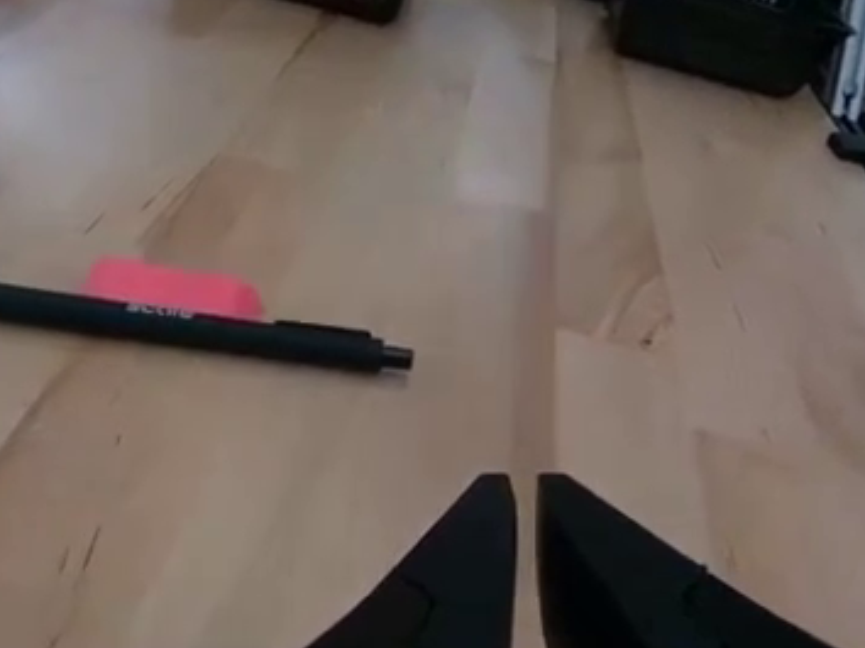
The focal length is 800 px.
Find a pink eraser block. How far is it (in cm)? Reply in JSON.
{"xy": [123, 277], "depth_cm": 23.7}
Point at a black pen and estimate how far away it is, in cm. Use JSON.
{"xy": [296, 343], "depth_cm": 23.3}
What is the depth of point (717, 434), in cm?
26.0
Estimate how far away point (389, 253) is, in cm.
29.1
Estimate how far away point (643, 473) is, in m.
0.24
